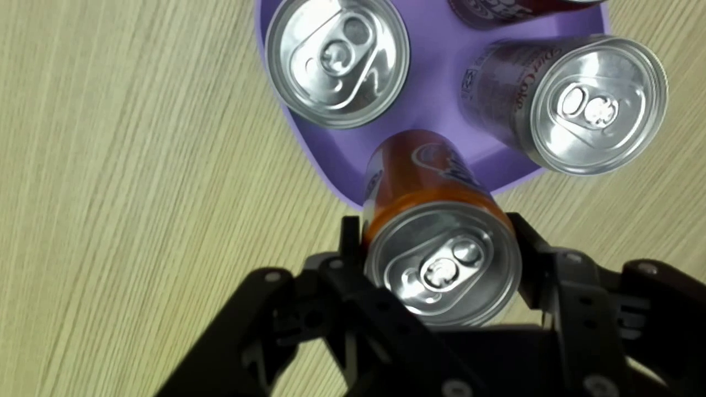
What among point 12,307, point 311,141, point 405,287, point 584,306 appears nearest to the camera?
point 584,306

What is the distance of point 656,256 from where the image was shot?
0.30 m

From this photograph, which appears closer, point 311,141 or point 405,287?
point 405,287

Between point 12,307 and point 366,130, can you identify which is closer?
point 366,130

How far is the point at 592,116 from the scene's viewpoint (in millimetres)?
157

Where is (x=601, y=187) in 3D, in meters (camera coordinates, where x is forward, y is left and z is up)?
(0.286, -0.174, 0.008)

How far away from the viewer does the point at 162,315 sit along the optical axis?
314mm

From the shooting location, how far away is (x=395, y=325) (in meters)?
0.09

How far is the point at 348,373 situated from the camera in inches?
4.21

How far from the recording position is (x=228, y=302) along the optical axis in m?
0.11

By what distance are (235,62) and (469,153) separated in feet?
0.53

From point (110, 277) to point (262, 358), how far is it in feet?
0.86

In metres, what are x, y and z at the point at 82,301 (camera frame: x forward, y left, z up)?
(0.309, 0.209, -0.078)

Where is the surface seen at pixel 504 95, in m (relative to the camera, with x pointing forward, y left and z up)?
(0.179, -0.066, 0.046)

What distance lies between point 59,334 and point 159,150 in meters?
0.18

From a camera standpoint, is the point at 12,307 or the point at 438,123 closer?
the point at 438,123

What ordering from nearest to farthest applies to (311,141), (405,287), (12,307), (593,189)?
(405,287) < (311,141) < (593,189) < (12,307)

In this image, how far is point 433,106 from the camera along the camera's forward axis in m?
0.26

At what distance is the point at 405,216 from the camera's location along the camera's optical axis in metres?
0.13

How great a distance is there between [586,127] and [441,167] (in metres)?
0.06

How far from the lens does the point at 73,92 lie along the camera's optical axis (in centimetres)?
25.9

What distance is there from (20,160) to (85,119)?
56 mm

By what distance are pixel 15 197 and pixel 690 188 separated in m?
0.47
